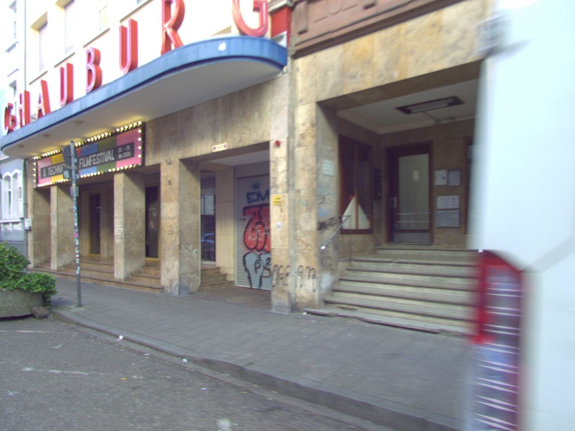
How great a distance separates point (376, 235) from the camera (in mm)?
8997

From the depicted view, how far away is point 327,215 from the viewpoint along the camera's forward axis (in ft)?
22.7

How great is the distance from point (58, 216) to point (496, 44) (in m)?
14.0

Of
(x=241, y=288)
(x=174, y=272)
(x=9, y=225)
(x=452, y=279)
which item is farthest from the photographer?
(x=9, y=225)

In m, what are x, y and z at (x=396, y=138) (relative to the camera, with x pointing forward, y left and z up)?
(9.06, -2.35, 1.64)

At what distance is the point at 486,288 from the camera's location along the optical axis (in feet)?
19.7

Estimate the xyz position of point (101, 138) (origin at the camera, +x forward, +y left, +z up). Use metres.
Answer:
(10.74, 5.11, 2.07)

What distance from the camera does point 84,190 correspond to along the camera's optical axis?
1507cm

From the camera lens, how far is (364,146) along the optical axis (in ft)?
28.9

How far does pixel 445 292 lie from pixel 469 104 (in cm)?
549

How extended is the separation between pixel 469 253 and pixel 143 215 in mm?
7737

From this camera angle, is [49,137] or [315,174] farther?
[49,137]

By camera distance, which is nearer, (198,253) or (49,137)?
(198,253)

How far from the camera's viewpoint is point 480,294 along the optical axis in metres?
5.88

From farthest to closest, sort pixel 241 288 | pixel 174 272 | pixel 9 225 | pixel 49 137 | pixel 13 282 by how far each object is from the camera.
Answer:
pixel 9 225, pixel 49 137, pixel 241 288, pixel 174 272, pixel 13 282

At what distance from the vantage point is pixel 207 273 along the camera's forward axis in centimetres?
994

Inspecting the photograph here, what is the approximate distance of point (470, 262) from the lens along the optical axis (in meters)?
7.92

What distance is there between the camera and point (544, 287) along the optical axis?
486cm

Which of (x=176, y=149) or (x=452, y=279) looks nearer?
(x=452, y=279)

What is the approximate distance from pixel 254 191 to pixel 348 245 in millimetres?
2850

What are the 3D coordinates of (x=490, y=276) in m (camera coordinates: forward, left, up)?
(6.00, -2.87, -0.85)

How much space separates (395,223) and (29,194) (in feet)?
42.1

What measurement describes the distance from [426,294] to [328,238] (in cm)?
172
